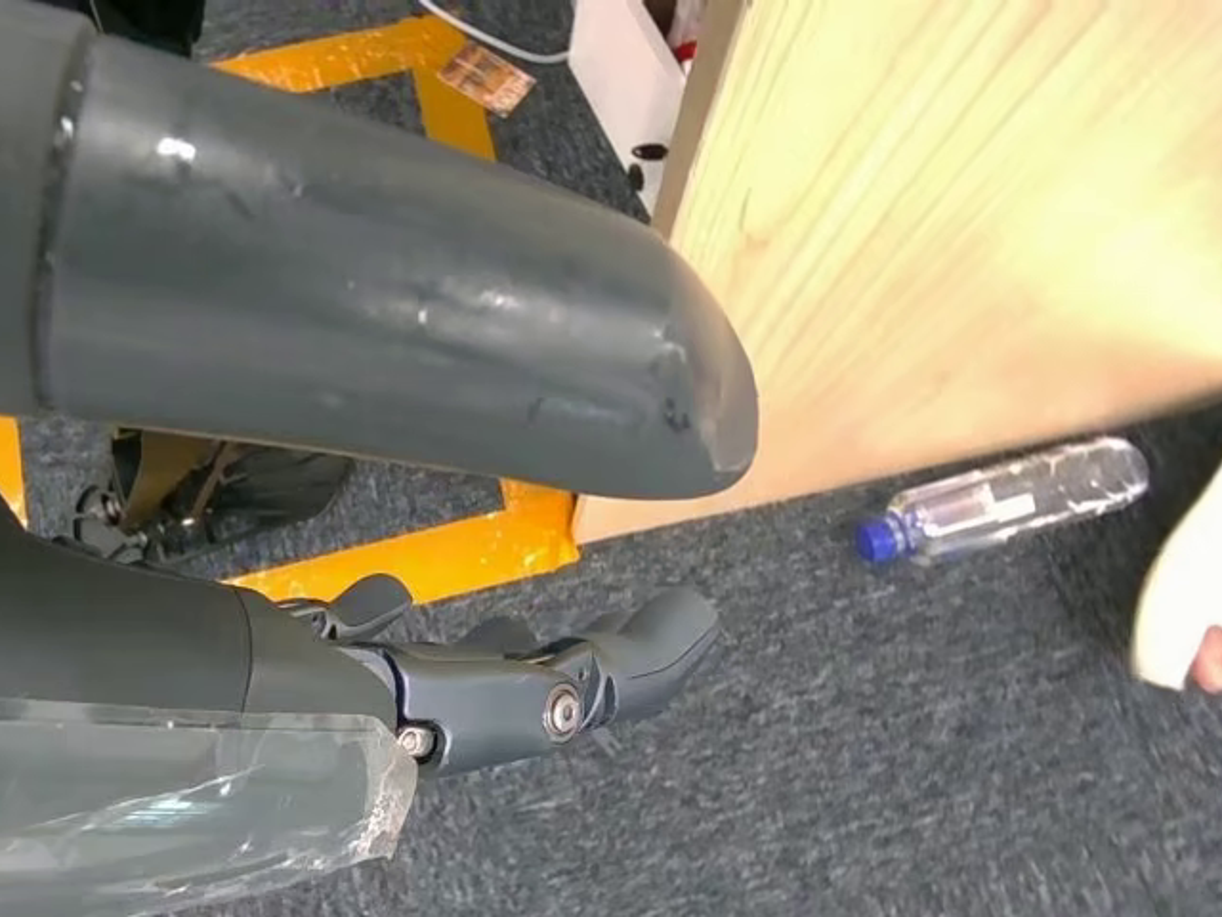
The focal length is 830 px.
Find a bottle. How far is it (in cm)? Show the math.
Position in the image: (1001, 503)
Edge pixels: (855, 543), (1146, 461)
Size in the image = sqrt((1146 - 855)**2 + (543 - 461)**2) = 302 px
True size ~ 22.7 cm
Distance = focal length * true size / size in the image = 830 * 22.7 / 302 = 62.4 cm
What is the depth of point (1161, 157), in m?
0.230
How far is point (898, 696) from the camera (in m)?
0.609
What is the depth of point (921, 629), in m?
0.621
